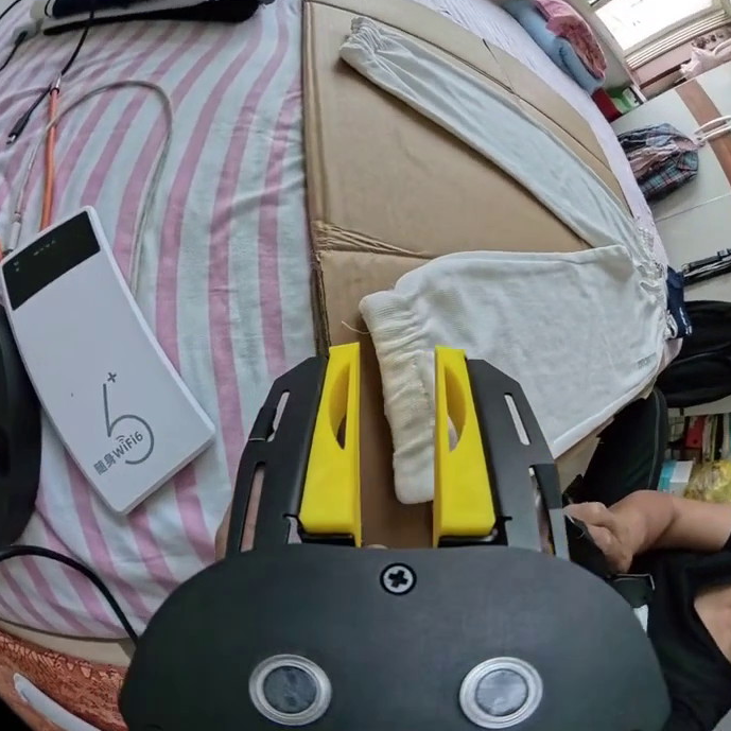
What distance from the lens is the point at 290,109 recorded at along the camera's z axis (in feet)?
0.927

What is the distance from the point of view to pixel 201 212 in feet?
0.775

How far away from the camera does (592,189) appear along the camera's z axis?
67.7 centimetres

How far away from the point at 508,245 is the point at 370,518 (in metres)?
0.418

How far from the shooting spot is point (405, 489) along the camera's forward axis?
0.259 m

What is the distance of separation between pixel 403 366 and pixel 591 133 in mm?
1695

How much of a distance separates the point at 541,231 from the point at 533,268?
0.130m

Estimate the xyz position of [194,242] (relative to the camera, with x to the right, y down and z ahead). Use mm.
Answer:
(-157, -109, 234)

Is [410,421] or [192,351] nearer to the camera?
[192,351]

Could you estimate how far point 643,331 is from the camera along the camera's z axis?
71.5 cm

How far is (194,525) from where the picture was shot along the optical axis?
19.3 centimetres

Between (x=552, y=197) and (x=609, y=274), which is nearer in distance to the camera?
(x=552, y=197)

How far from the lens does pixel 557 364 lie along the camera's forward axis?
42.3 centimetres

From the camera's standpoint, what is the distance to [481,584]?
0.046 metres

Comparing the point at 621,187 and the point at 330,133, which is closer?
the point at 330,133

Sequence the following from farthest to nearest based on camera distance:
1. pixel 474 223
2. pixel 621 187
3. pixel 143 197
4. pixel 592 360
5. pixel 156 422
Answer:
pixel 621 187 → pixel 592 360 → pixel 474 223 → pixel 143 197 → pixel 156 422

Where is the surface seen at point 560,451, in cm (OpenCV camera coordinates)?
(30.5, 14.0, 39.9)

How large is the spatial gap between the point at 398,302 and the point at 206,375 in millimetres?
181

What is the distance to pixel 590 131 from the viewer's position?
92.4 cm

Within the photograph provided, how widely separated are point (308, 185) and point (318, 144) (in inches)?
2.46

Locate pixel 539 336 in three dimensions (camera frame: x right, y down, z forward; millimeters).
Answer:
(261, -41, 401)

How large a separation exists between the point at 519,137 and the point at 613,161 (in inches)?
52.37

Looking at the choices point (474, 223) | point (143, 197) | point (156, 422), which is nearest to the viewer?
point (156, 422)
